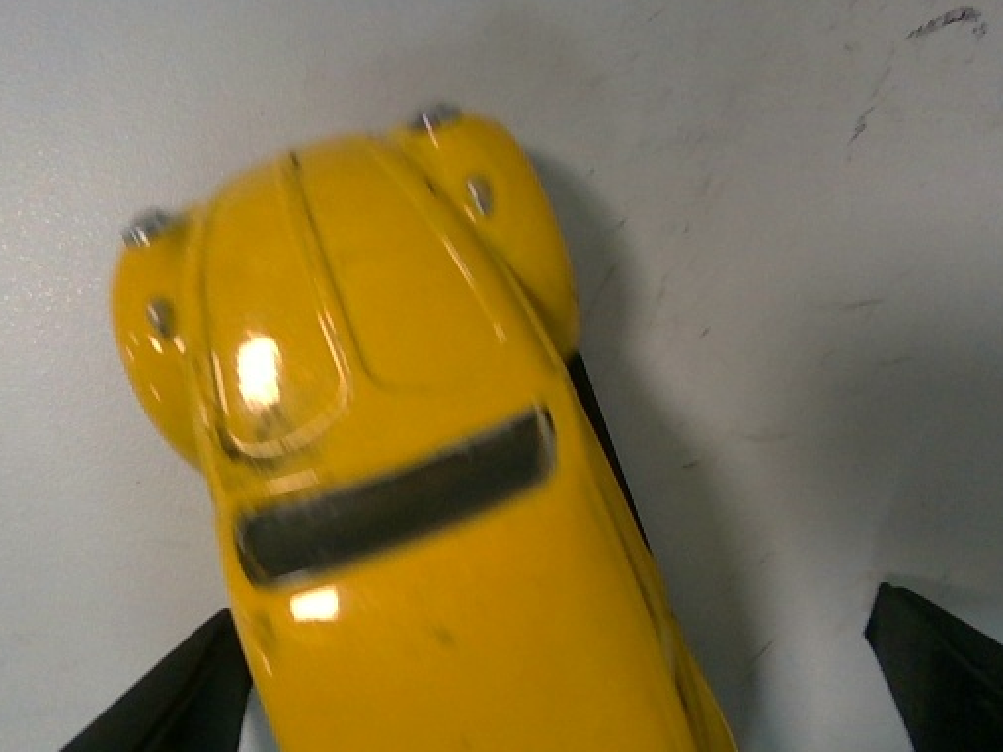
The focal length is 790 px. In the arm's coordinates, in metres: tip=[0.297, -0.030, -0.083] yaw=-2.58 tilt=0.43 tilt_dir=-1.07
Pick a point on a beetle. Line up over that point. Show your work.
Beetle: at (419, 555)
Going straight down, the gripper lands at: (522, 621)
Gap right in the picture: about -0.013 m
Gap up in the picture: about 0.014 m
Picture right, in the arm's axes = (cos(yaw), sin(yaw)) = (cos(-2.58), sin(-2.58)) = (-0.846, -0.533)
Picture up, in the arm's axes = (-sin(yaw), cos(yaw)) = (0.533, -0.846)
Move = gap right * picture right + gap up * picture up = -0.013 * (-0.846, -0.533) + 0.014 * (0.533, -0.846) = (0.018, -0.005) m
New position = tip + move = (0.297, -0.030) + (0.018, -0.005) = (0.315, -0.035) m
Length of the move = sqrt(0.018^2 + (-0.005)^2) = 0.019 m
Already lined up (within 0.02 m)? 0.019 < 0.02, so yes
